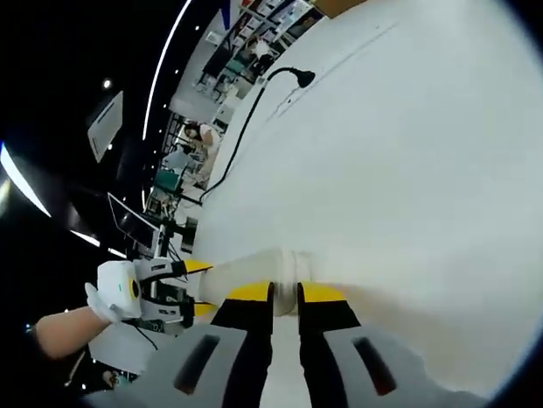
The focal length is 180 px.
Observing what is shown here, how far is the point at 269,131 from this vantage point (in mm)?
339

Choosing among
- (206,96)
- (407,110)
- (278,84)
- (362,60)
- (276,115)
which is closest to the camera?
(407,110)

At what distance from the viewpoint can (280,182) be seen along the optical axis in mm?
238

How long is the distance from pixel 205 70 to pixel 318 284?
4.491 meters

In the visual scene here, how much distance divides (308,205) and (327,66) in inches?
10.21

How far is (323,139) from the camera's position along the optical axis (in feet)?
0.631

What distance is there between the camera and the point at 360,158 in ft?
0.462

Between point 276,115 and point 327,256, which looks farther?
point 276,115

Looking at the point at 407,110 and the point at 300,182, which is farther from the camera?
the point at 300,182

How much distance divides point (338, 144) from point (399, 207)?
0.094 meters

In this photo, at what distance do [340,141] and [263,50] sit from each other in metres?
4.891

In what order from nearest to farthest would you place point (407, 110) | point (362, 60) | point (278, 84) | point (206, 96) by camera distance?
1. point (407, 110)
2. point (362, 60)
3. point (278, 84)
4. point (206, 96)

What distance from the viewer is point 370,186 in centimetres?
12.5

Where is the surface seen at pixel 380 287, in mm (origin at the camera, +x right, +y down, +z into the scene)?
(67, 53, 93)

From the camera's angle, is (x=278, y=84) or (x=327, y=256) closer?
(x=327, y=256)

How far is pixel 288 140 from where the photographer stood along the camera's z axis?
0.854 feet

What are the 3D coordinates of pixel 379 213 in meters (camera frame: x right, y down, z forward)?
(0.074, 0.007, 0.113)

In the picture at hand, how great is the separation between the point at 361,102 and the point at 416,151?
3.66 inches

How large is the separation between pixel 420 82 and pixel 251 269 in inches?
9.12

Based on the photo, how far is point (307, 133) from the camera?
0.225 metres

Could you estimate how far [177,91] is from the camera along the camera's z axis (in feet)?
16.068

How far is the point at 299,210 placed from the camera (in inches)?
7.34

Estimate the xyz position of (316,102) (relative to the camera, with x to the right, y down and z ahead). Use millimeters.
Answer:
(63, -149, 235)
